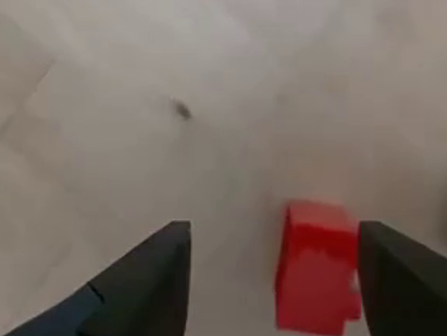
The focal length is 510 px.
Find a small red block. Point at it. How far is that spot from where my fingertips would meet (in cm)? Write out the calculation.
Where the fingertips would meet: pixel (275, 240), depth: about 10.9 cm
Small red block: pixel (318, 287), depth: about 14.8 cm
Ahead = object depth - fingertip depth = 14.8 - 10.9 = 3.9 cm
Right of the fingertips: about 1.6 cm
Down from the fingertips: about 2.0 cm
Distance = sqrt(ahead^2 + right^2 + down^2) = sqrt(3.9^2 + 1.6^2 + 2.0^2) = 4.7 cm
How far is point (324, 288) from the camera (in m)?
0.148
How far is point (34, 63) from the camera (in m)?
0.172
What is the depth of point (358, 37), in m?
0.160
